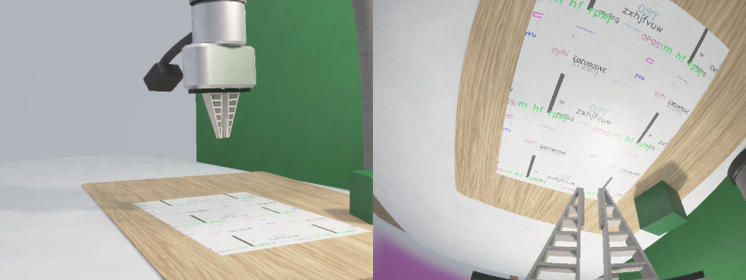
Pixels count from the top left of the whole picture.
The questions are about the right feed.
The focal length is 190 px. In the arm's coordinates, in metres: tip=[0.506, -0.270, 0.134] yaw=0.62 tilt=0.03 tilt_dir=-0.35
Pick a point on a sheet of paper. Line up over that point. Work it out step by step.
Sheet of paper: pixel (601, 80)
Where the gripper would land: (584, 109)
Gap right in the picture ~ 0.016 m
Gap up in the picture ~ 0.034 m
Picture right, in the arm's axes = (cos(yaw), sin(yaw)) = (cos(0.62), sin(0.62)) = (0.814, 0.581)
Picture up, in the arm's axes = (-sin(yaw), cos(yaw)) = (-0.581, 0.814)
Move = gap right * picture right + gap up * picture up = 0.016 * (0.814, 0.581) + 0.034 * (-0.581, 0.814) = (-0.007, 0.037) m
Goal = tip + move = (0.506, -0.270) + (-0.007, 0.037) = (0.499, -0.233) m
Length of the move = sqrt((-0.007)**2 + 0.037**2) = 0.038 m
Lined up before the move (within 0.02 m)? 0.038 >= 0.02, so no
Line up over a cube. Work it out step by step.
Cube: pixel (660, 210)
Where the gripper would land: (584, 109)
Gap right in the picture ~ 0.120 m
Gap up in the picture ~ -0.136 m
Picture right, in the arm's axes = (cos(yaw), sin(yaw)) = (cos(0.62), sin(0.62)) = (0.814, 0.581)
Picture up, in the arm's axes = (-sin(yaw), cos(yaw)) = (-0.581, 0.814)
Move = gap right * picture right + gap up * picture up = 0.120 * (0.814, 0.581) + (-0.136) * (-0.581, 0.814) = (0.177, -0.041) m
Goal = tip + move = (0.506, -0.270) + (0.177, -0.041) = (0.683, -0.311) m
Length of the move = sqrt(0.177**2 + (-0.041)**2) = 0.182 m
Lined up before the move (within 0.02 m)? 0.182 >= 0.02, so no
